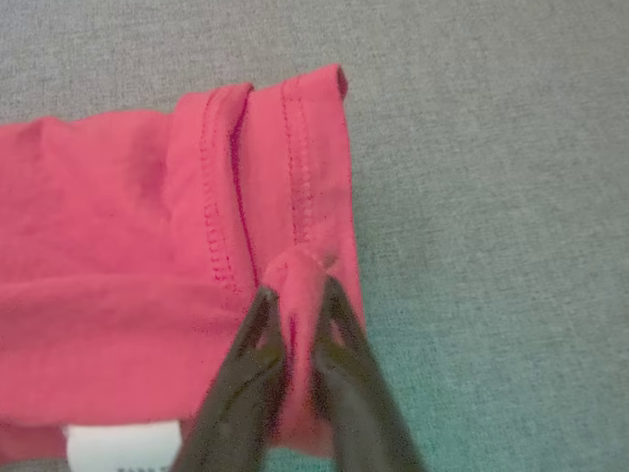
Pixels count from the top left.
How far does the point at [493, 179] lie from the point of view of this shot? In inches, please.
6.6

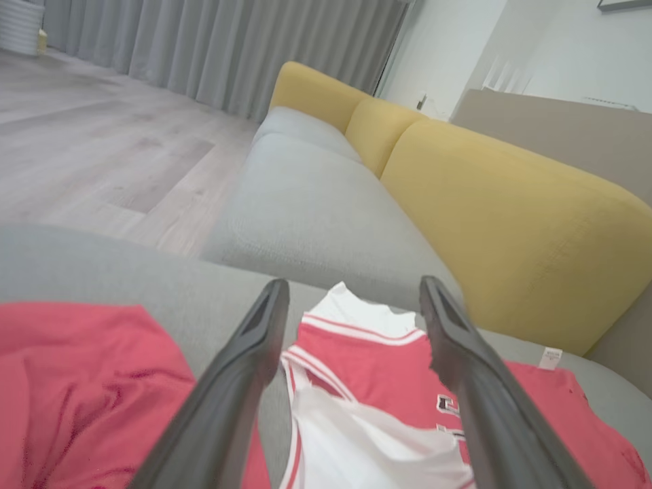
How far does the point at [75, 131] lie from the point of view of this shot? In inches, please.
63.6

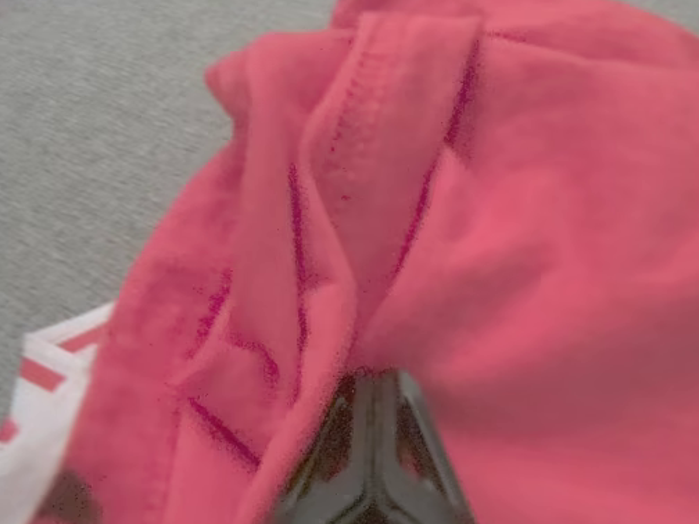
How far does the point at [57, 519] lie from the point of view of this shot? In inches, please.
3.4

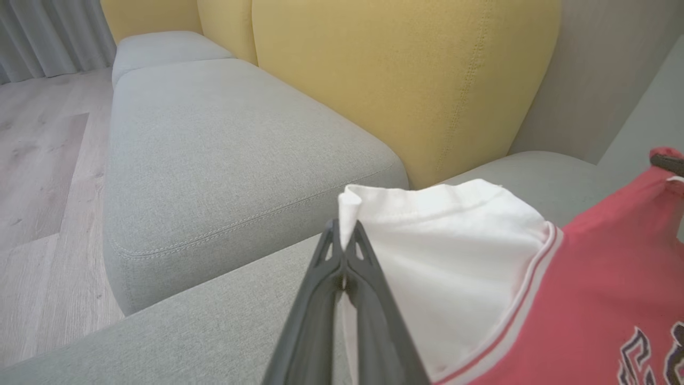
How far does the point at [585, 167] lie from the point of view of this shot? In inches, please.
19.6

